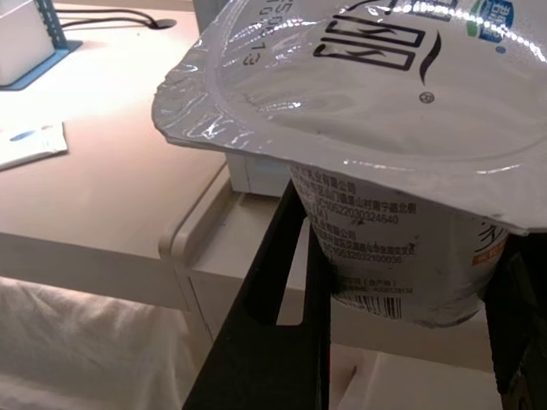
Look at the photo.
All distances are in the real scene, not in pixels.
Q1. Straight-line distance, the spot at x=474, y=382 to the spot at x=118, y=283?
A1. 49 centimeters

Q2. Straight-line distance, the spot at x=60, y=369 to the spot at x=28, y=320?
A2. 11 centimeters

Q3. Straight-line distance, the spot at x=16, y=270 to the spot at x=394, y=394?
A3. 54 centimeters

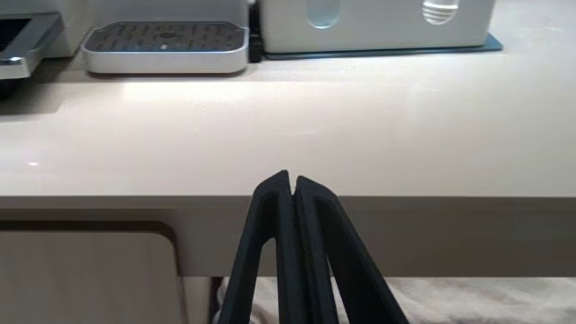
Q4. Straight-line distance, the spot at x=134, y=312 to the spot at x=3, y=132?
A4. 22 centimeters

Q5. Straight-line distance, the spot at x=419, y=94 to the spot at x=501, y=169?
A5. 14 centimeters

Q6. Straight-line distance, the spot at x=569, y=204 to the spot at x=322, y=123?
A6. 23 centimeters

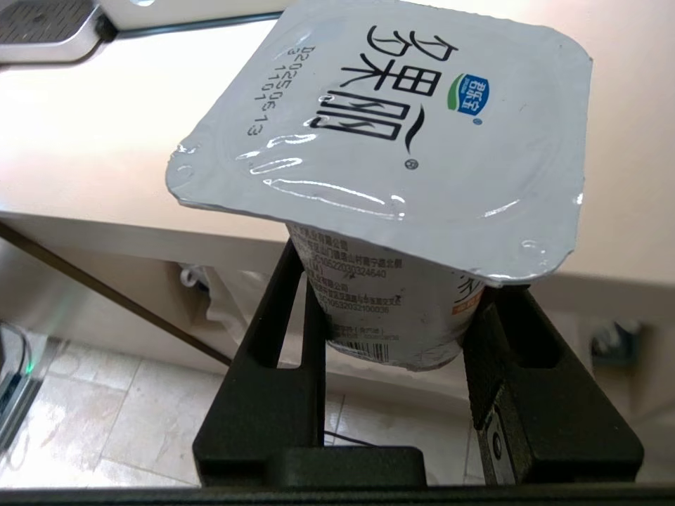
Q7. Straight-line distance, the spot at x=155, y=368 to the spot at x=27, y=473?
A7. 49 centimeters

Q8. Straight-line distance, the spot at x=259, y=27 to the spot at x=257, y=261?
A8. 29 centimeters

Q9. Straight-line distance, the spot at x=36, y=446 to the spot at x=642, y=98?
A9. 167 centimeters

